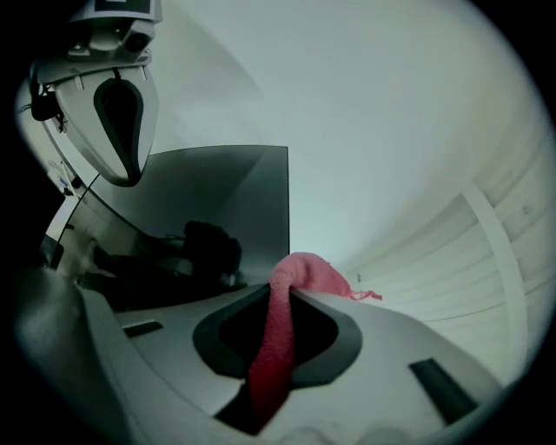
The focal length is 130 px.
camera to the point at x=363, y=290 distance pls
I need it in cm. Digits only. 144.4
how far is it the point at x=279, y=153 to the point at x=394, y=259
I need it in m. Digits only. 1.520
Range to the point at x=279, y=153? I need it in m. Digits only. 0.259
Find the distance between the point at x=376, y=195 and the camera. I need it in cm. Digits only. 52.3
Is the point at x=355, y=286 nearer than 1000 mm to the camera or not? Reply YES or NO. NO
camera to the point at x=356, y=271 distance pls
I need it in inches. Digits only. 65.3
